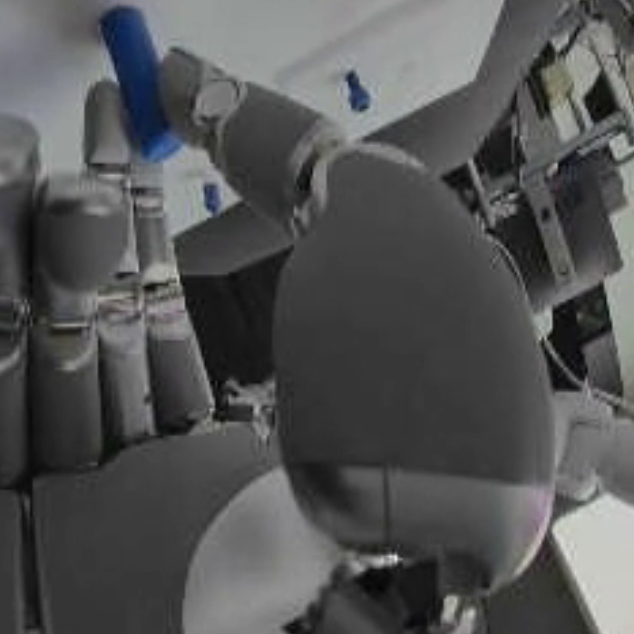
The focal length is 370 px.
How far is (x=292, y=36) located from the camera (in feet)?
0.535

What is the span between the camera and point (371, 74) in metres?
0.223

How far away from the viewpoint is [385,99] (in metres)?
0.275

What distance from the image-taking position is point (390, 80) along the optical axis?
24.3 centimetres

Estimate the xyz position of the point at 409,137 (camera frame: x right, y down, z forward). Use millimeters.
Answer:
(114, -161, 407)

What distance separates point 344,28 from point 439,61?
11.4cm

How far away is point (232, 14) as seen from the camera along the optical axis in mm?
132

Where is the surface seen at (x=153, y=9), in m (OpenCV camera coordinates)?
(-0.060, -0.095, 0.109)

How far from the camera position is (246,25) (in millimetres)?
142

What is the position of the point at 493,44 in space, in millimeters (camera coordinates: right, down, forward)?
(164, -174, 269)

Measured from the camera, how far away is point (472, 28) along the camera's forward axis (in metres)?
0.223

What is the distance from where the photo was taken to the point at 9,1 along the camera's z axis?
2.76 inches

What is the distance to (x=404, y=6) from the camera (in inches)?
6.68
